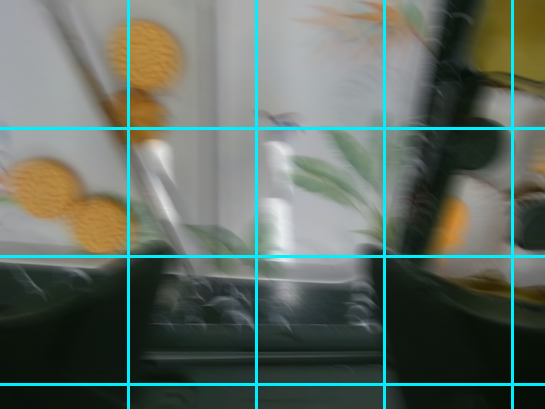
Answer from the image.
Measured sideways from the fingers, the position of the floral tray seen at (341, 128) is 2 in to the right.
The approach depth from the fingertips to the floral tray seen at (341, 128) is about 6 in.
